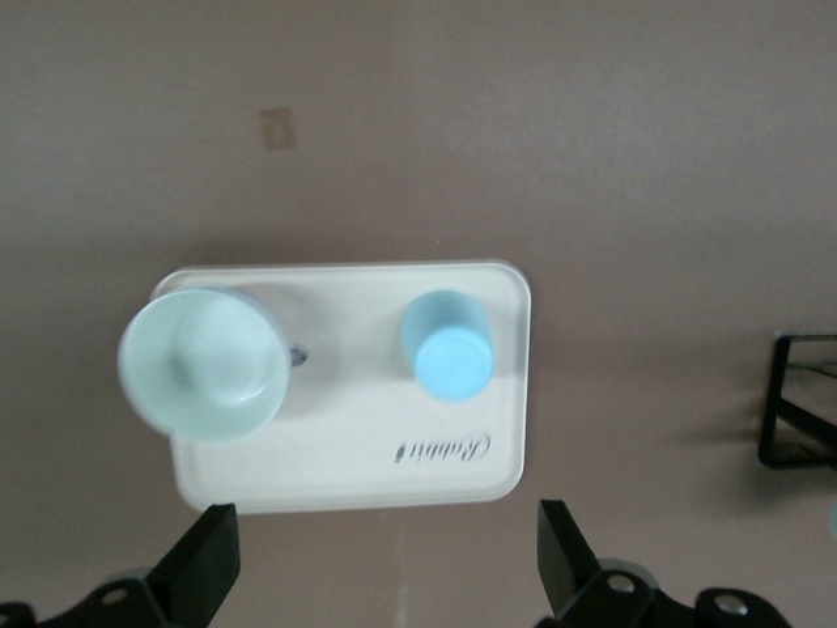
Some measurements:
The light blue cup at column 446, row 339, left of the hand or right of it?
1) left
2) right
2

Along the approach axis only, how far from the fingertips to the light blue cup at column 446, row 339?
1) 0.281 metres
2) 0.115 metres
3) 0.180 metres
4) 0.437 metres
3

